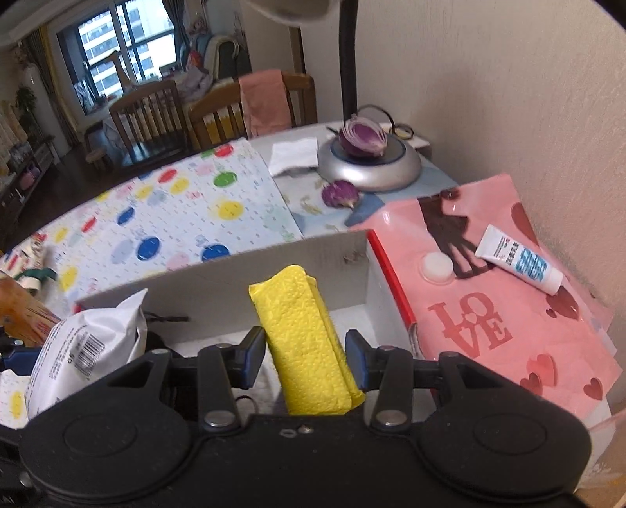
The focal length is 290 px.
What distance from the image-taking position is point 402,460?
0.156 ft

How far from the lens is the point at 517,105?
27.3 cm

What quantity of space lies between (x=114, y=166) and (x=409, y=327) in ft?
9.88

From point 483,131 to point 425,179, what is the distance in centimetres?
12.9

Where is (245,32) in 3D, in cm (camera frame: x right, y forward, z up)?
(-38.3, 134.3, 144.0)

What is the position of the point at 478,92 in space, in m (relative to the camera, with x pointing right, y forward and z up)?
(0.257, 0.326, 0.261)

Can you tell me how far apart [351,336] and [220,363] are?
0.06 metres

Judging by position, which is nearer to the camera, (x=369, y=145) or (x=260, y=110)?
(x=369, y=145)

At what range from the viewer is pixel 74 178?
7.698 ft

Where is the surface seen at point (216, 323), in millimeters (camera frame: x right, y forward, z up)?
(-87, 264, -55)

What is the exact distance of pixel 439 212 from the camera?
32.4 centimetres

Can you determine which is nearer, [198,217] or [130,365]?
[130,365]

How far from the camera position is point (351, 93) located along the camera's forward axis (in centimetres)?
39.1

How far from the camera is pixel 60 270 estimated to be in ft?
1.24

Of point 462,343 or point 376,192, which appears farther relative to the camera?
point 376,192

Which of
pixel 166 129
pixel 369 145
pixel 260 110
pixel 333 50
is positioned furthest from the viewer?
pixel 166 129

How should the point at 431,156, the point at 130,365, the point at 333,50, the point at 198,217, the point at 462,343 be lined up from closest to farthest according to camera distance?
the point at 130,365, the point at 462,343, the point at 198,217, the point at 431,156, the point at 333,50

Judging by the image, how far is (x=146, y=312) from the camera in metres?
0.23

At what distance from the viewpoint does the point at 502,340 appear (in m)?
0.23

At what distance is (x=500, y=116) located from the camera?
0.31m

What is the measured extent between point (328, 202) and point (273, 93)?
0.67 m

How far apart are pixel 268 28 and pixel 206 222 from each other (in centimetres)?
172.3

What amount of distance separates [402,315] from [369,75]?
0.61 meters
